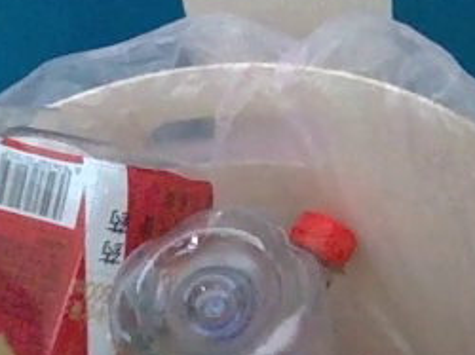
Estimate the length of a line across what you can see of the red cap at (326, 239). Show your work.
True size ≈ 3.2 cm
Edge pixels: (299, 220), (352, 257)
Size in the image = √((352 − 299)² + (257 − 220)²) = 65 px
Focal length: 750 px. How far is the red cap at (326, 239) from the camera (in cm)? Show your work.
Depth = focal length × true size / size in the image = 750 × 3.2 / 65 = 36.9 cm
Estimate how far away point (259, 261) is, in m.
0.189
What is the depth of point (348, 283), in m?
0.386
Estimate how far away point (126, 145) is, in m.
0.347
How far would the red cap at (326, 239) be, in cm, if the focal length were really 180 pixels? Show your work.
Depth = focal length × true size / size in the image = 180 × 3.2 / 65 = 8.9 cm
